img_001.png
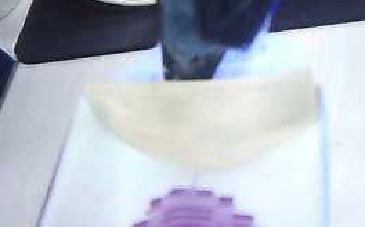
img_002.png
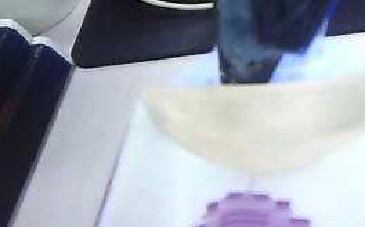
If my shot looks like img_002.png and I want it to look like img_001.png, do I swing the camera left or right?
right
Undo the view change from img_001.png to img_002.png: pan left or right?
right
